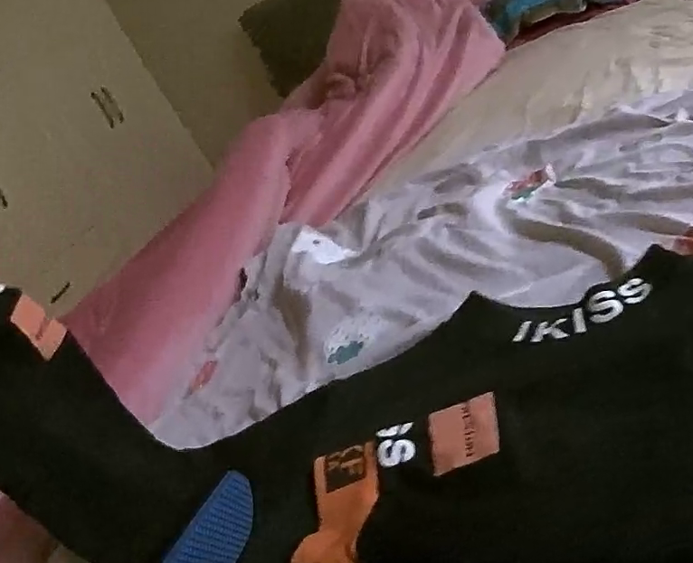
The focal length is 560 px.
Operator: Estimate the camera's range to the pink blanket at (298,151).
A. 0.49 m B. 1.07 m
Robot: B.
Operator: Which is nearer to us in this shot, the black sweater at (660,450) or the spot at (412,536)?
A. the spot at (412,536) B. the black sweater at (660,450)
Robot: B.
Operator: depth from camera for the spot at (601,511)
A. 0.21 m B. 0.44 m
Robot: A.
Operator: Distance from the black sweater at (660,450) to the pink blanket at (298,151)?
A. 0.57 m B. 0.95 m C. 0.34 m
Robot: B.
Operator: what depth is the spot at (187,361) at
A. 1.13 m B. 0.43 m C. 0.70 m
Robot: C.
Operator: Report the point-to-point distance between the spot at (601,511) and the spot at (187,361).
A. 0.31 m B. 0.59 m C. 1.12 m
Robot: B.
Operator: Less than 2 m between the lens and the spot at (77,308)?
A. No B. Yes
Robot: B.
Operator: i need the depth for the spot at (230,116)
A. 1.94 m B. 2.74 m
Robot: B.
